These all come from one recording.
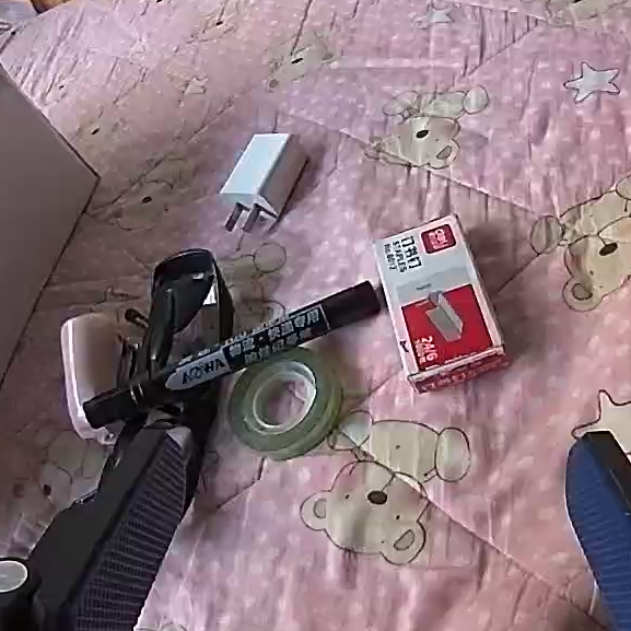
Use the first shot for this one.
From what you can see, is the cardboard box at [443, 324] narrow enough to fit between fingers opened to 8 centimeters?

Yes.

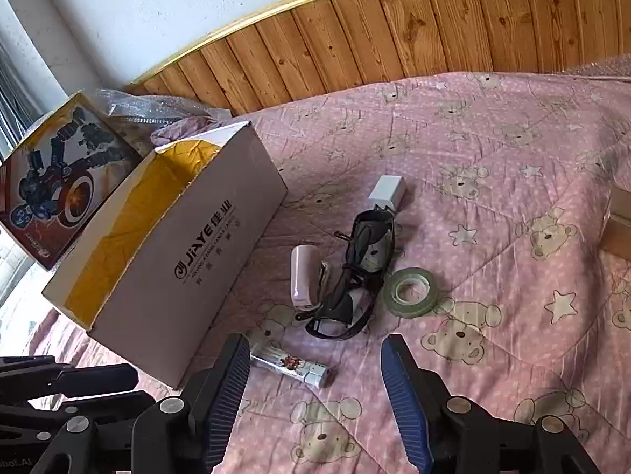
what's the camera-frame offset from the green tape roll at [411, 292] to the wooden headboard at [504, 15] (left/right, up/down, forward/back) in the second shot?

24.5 centimeters right, then 45.0 centimeters up, then 10.8 centimeters forward.

